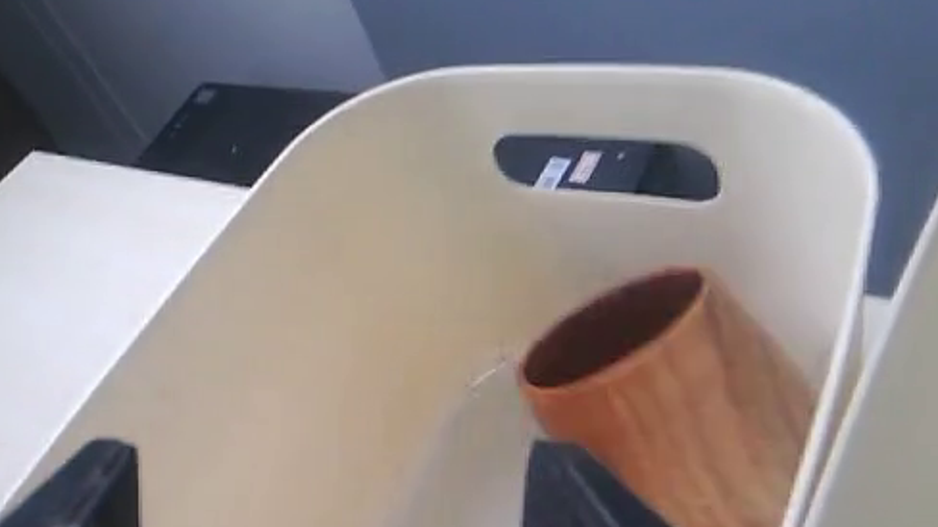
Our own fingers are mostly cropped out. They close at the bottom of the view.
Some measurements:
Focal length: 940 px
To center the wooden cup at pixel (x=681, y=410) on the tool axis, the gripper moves 10 cm right and 6 cm down.
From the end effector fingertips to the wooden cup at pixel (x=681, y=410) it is 17 cm.
